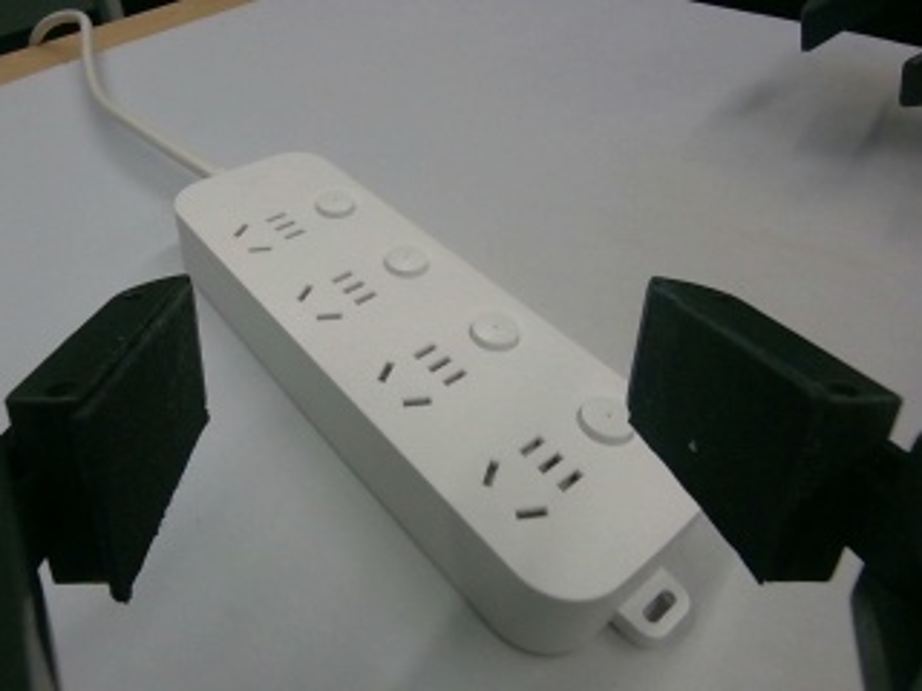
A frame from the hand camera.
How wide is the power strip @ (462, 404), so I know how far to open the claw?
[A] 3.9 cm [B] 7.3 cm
B
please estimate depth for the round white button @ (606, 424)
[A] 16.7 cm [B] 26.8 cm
A
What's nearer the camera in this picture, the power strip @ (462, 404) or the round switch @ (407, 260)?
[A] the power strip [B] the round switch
A
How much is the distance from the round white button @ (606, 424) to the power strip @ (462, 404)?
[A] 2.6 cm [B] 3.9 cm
B
